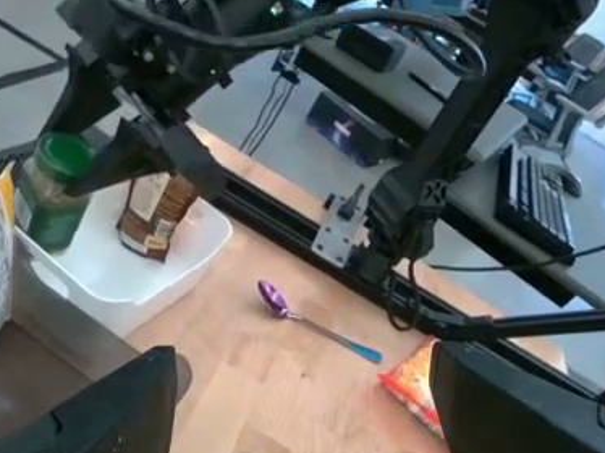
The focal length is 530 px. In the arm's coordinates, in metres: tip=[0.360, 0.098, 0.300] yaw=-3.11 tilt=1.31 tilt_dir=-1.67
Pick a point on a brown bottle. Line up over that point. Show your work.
Brown bottle: at (154, 215)
Spot straight below the gripper: below the picture
Error right in the picture ~ -0.019 m
Error up in the picture ~ 0.388 m
Picture right, in the arm's axes = (cos(yaw), sin(yaw)) = (cos(-3.11), sin(-3.11)) = (-1.000, -0.032)
Picture up, in the arm's axes = (-sin(yaw), cos(yaw)) = (0.032, -1.000)
Move = error right * picture right + error up * picture up = -0.019 * (-1.000, -0.032) + 0.388 * (0.032, -1.000) = (0.031, -0.387) m
Goal = tip + move = (0.360, 0.098) + (0.031, -0.387) = (0.391, -0.289) m
Length of the move = sqrt(0.031**2 + (-0.387)**2) = 0.388 m
Lined up already (within 0.02 m)? 0.388 >= 0.02, so no
